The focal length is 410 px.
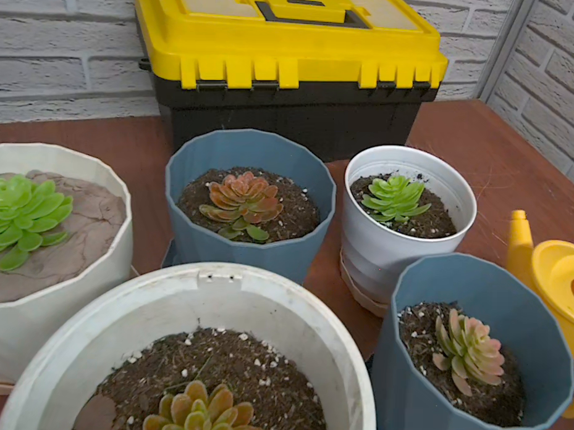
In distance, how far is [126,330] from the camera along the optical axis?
10.16 inches

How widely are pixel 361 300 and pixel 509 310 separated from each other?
147 millimetres

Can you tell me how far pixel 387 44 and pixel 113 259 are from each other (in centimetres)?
36.7

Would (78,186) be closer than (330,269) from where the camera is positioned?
Yes

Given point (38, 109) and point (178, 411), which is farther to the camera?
point (38, 109)

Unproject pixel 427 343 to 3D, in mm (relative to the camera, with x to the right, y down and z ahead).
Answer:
(116, 100, 326)

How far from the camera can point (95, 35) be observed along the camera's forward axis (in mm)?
584

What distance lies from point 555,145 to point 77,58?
80.6 centimetres

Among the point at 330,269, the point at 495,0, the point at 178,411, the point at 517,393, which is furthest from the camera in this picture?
the point at 495,0

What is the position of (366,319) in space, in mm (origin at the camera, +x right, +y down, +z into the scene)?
(82, 99, 413)

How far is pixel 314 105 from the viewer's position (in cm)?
51.8

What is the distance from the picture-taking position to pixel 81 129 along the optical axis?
59.3cm

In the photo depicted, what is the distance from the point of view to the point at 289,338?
274 millimetres

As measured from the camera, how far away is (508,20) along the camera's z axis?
77.7 cm

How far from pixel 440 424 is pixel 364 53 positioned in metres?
0.38

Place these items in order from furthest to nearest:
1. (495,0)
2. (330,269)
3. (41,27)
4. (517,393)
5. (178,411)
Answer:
1. (495,0)
2. (41,27)
3. (330,269)
4. (517,393)
5. (178,411)

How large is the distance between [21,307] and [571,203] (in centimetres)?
71.2

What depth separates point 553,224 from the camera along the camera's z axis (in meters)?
0.57

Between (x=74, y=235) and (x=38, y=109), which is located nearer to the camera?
(x=74, y=235)

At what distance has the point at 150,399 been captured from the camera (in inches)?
10.01

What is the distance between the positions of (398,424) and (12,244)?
280 mm

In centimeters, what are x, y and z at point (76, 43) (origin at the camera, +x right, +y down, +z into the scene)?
(-25.3, -20.1, 58.1)

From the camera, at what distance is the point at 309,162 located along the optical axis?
400 millimetres
